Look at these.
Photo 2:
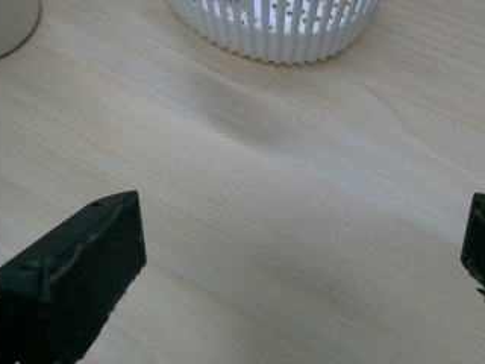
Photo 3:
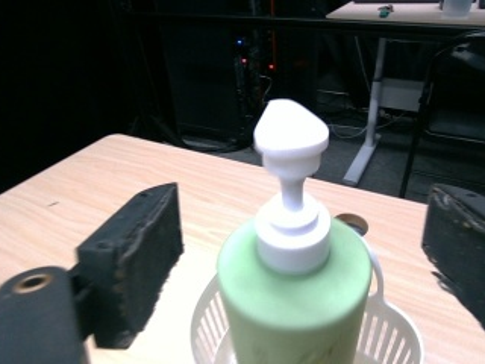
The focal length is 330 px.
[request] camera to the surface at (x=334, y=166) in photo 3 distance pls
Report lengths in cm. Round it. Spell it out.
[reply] One hundred sixty-four centimetres
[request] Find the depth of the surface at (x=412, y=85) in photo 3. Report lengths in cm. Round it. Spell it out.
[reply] One hundred forty-five centimetres
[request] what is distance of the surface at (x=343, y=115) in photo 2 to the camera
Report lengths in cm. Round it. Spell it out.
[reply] Twenty centimetres
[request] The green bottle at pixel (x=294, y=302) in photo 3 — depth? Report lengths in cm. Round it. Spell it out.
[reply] Fourteen centimetres
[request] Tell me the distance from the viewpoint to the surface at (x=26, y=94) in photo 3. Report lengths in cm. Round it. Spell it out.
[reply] One hundred thirty-one centimetres
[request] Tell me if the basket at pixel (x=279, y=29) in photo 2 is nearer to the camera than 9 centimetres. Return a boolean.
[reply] False
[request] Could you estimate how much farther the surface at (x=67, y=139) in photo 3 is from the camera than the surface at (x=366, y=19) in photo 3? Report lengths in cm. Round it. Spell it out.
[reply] Fifty-one centimetres
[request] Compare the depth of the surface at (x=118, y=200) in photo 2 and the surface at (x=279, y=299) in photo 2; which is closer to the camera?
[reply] The surface at (x=118, y=200) in photo 2
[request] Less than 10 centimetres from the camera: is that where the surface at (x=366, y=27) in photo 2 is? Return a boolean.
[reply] False
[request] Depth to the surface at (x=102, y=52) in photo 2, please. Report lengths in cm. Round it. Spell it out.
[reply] Twenty-two centimetres
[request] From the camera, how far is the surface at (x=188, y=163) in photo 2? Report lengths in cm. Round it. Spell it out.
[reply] Nineteen centimetres
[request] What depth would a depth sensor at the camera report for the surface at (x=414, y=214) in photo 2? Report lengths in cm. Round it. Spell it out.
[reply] Eighteen centimetres
